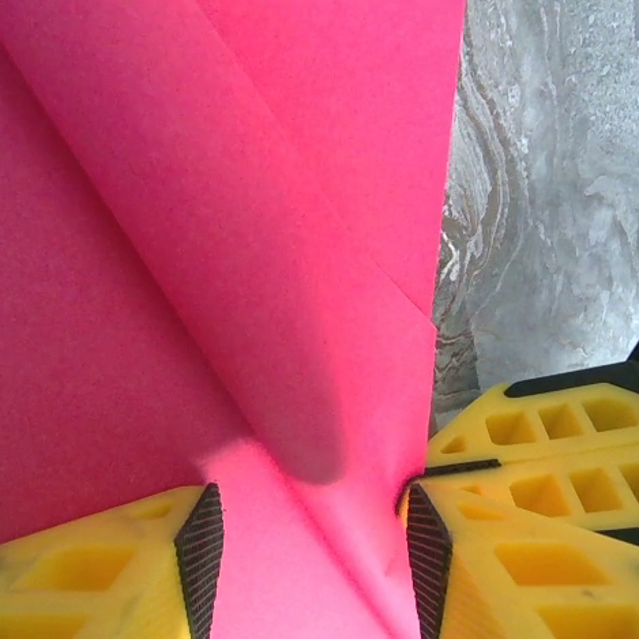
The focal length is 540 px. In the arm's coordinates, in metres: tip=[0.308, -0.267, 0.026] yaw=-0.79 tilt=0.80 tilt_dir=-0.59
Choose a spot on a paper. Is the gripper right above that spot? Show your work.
Paper: at (156, 199)
Going straight down, the gripper lands at: (282, 493)
Offset right in the image ≈ -0.023 m
Offset up in the image ≈ 0.055 m
Image right, in the arm's axes = (cos(yaw), sin(yaw)) = (cos(-0.79), sin(-0.79)) = (0.704, -0.710)
Image up, in the arm's axes = (-sin(yaw), cos(yaw)) = (0.710, 0.704)
Move = offset right × image right + offset up × image up = -0.023 × (0.704, -0.710) + 0.055 × (0.710, 0.704) = (0.023, 0.055) m
New position = tip + move = (0.308, -0.267) + (0.023, 0.055) = (0.331, -0.212) m
Length of the move = √(0.023² + 0.055²) = 0.060 m
Lined up (within 0.02 m)? 0.060 ≥ 0.02, so no
